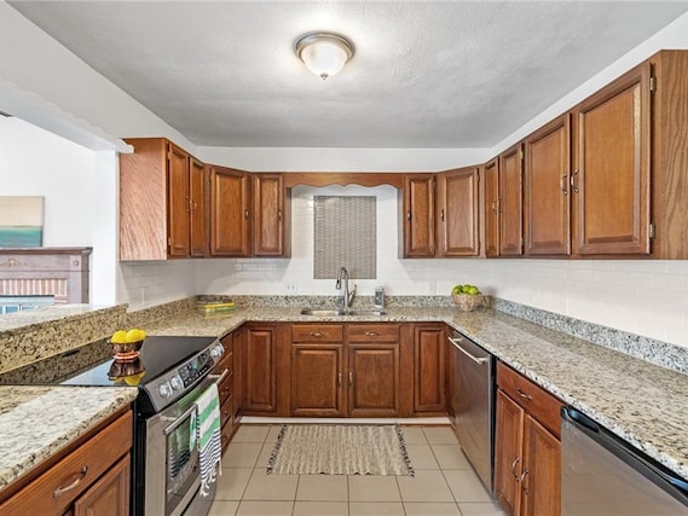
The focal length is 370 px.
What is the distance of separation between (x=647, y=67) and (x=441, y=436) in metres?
2.67

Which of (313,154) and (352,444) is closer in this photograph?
(352,444)

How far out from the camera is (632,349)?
6.26ft

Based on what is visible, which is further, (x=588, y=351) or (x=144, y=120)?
(x=144, y=120)

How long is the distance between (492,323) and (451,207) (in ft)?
3.57

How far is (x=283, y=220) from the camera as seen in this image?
3410 mm

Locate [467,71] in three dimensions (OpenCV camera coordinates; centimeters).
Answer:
(72, -108, 219)

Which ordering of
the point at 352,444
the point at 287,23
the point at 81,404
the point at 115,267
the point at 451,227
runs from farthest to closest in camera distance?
the point at 451,227 > the point at 352,444 > the point at 115,267 > the point at 287,23 > the point at 81,404

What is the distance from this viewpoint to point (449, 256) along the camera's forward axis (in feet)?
11.1

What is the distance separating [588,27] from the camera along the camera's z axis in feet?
5.74

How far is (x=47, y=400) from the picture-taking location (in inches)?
48.9

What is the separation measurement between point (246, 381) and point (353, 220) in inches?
70.7

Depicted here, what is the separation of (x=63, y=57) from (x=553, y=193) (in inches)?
105

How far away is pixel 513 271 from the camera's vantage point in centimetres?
327

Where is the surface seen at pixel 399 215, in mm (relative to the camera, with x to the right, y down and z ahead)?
(541, -414, 3657)

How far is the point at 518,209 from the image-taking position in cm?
246

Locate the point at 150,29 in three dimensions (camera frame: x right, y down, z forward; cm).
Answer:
(-92, -108, 176)

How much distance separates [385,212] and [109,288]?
2.46 m

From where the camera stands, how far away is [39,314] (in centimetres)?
187

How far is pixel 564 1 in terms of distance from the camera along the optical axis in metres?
1.58

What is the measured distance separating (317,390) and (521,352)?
1750 mm

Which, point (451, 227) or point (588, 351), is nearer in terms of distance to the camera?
point (588, 351)

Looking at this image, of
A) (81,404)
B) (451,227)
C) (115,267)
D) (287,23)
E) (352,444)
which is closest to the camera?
(81,404)
